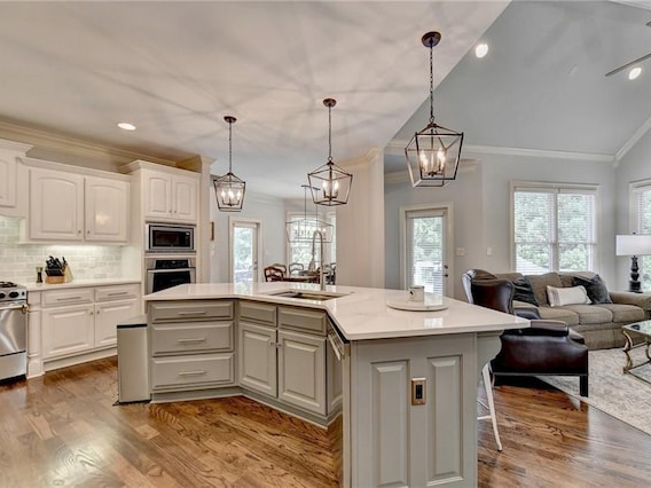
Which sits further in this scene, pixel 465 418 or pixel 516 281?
pixel 516 281

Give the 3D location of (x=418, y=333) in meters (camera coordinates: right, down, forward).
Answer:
(0.42, 0.40, 1.45)

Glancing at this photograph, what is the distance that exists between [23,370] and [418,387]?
12.5 feet

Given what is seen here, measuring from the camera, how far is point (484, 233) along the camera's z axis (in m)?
5.18

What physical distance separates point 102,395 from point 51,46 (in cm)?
266

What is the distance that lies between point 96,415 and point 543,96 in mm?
6200

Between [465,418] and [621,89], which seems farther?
[621,89]

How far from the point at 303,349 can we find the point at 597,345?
151 inches

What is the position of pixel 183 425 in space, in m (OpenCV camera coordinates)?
(-0.98, 1.27, 2.33)

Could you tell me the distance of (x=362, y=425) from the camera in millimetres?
1472

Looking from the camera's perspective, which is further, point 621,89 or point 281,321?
point 621,89

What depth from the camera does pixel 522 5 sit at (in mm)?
3339

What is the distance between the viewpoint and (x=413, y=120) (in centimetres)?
476

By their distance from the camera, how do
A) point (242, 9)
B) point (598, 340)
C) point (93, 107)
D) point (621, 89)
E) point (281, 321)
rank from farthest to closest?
1. point (621, 89)
2. point (598, 340)
3. point (93, 107)
4. point (281, 321)
5. point (242, 9)

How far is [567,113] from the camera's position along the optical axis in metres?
4.79

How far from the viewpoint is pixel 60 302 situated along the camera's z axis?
3527 millimetres

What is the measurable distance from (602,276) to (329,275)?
481cm

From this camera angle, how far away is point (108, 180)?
13.4 ft

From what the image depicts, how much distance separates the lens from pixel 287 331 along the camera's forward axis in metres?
2.37

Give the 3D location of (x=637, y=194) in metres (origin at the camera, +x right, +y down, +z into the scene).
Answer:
(5.25, -0.83, 5.23)

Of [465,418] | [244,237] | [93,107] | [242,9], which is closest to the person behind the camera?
[465,418]

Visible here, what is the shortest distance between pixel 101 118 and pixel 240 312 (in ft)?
8.13

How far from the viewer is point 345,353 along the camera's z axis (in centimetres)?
150
